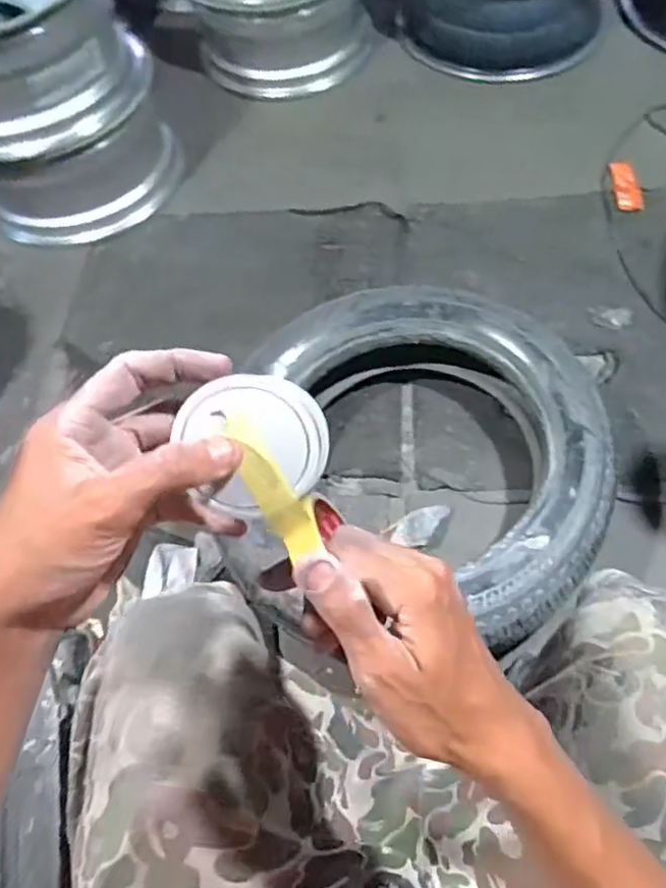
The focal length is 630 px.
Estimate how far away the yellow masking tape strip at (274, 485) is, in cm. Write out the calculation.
Opposite edges: (232, 419), (317, 558)
Real size ≈ 7.8 cm
Apparent size = √((317 - 232)² + (558 - 419)²) = 163 px
Distance = focal length · real size / apparent size = 630 · 7.8 / 163 = 30.1 cm
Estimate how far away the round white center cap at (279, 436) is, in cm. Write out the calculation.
Opposite edges: (170, 439), (329, 439)
Real size ≈ 7.6 cm
Apparent size = 329 - 170 = 159 px
Distance = focal length · real size / apparent size = 630 · 7.6 / 159 = 30.1 cm
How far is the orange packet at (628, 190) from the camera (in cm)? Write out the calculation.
Opposite edges: (618, 161), (633, 212)
Real size ≈ 10.1 cm
Apparent size = √((633 - 618)² + (212 - 161)²) = 53 px
Distance = focal length · real size / apparent size = 630 · 10.1 / 53 = 120.1 cm
